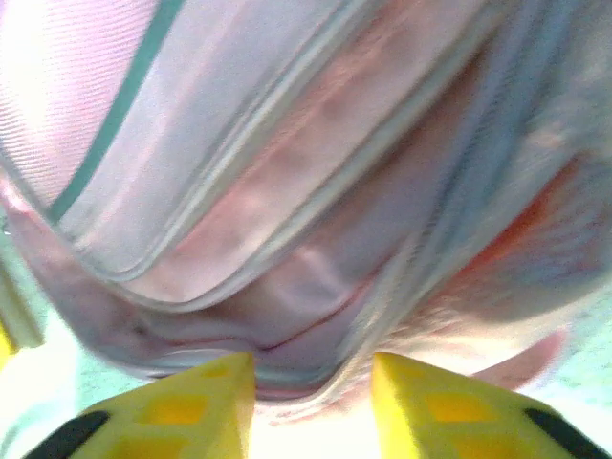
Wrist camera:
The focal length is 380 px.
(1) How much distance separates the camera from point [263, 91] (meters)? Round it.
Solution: 0.12 metres
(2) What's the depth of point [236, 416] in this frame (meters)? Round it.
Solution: 0.08 metres
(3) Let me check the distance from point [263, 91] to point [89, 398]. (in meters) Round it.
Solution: 0.27 metres
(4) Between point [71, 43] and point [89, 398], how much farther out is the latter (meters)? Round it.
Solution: 0.13 metres
